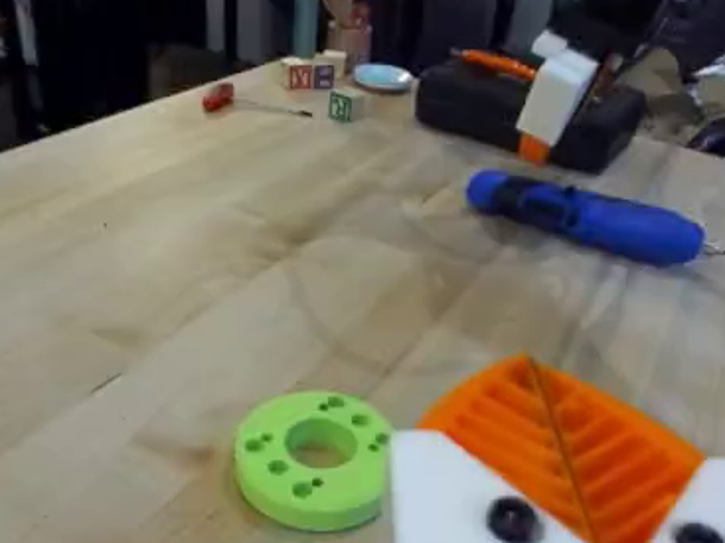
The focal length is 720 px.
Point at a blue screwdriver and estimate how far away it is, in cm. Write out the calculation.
Location: (646, 233)
Opposite edges: (591, 245), (603, 197)
Apparent size = sqrt((603 - 591)**2 + (245 - 197)**2) = 49 px
Real size ~ 4.1 cm
Distance from the camera = focal length * real size / apparent size = 720 * 4.1 / 49 = 60.2 cm
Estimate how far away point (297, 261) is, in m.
0.568
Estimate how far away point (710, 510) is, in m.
0.120
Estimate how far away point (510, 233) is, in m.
0.648
